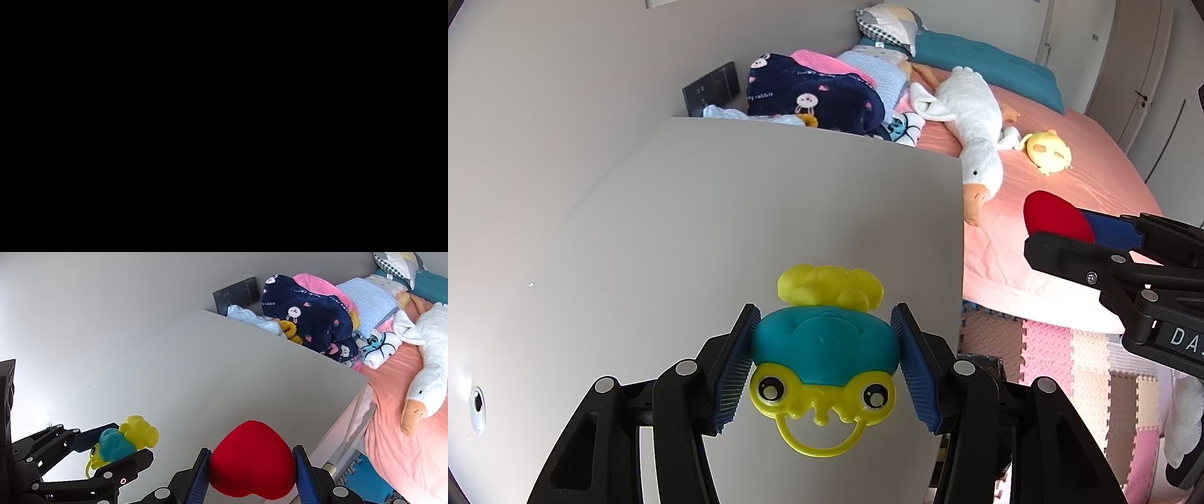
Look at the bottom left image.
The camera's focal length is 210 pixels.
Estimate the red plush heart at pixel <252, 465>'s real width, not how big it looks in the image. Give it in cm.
4.5 centimetres
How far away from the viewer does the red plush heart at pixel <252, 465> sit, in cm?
10.4 centimetres
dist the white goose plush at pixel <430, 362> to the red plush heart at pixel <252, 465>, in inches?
31.8 inches
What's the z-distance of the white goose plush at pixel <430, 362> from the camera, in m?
0.551 metres
